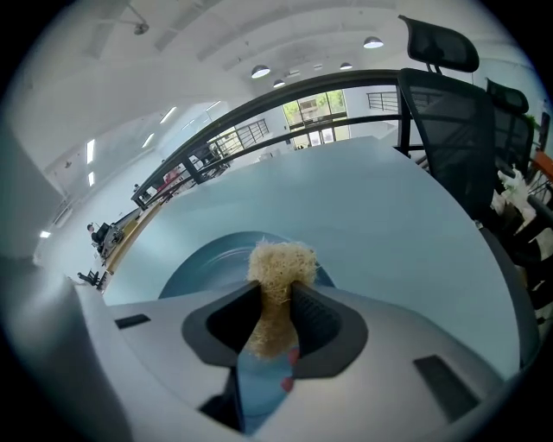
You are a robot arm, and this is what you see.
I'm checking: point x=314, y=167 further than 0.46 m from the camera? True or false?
false

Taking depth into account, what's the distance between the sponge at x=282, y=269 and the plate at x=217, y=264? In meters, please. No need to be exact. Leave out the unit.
0.12

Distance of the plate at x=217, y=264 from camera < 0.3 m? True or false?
true

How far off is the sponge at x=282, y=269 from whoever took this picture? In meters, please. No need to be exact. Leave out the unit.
0.10

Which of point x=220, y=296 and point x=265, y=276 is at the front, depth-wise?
point x=220, y=296

